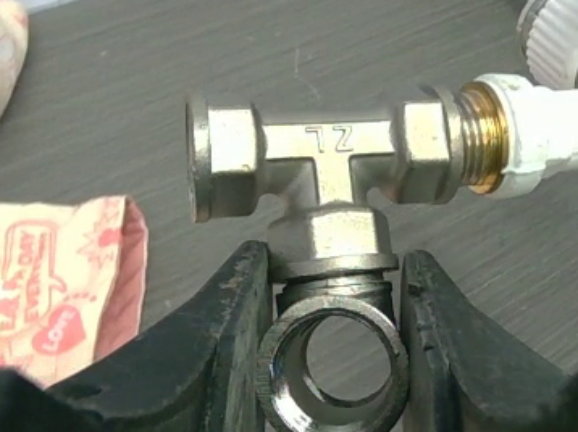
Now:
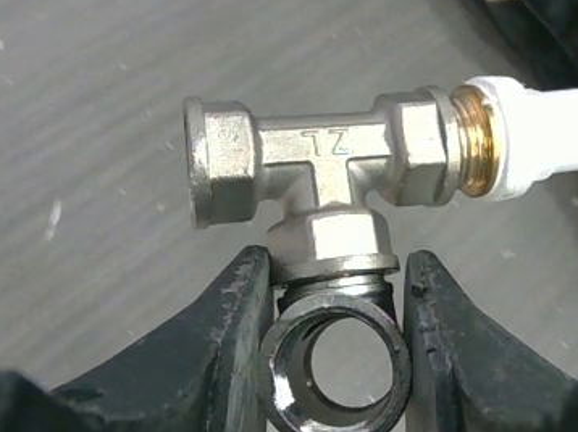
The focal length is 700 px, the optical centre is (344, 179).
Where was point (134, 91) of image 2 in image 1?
hidden
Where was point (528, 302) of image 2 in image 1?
out of view
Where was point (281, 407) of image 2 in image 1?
moved
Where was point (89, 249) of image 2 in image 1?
hidden
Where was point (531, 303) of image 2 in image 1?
out of view
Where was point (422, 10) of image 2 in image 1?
out of view
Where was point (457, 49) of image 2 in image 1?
out of view
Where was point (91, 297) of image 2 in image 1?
hidden
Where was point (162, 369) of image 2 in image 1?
on the gripper
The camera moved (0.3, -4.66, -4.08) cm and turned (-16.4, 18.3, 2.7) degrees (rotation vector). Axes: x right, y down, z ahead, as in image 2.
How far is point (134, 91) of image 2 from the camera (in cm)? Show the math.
In image 1: hidden, so can't triangulate
Depth by eye ~ 45.1 cm
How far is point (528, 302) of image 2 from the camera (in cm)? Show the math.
In image 1: out of view, so can't triangulate
Depth by eye ~ 47.7 cm
